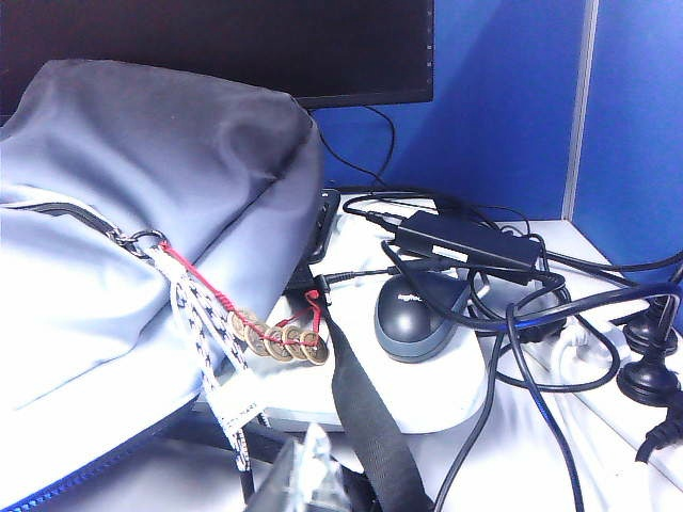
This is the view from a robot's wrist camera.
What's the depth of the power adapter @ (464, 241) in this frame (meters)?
0.448 meters from the camera.
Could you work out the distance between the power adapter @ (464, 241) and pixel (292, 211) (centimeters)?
My estimate is 17.4 centimeters.
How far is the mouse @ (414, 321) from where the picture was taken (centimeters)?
Around 31.9 centimeters.
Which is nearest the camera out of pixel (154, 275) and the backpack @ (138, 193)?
It looks like pixel (154, 275) is nearer.
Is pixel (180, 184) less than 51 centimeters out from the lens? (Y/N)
Y
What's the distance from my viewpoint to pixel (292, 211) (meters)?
It's about 0.361 meters away.
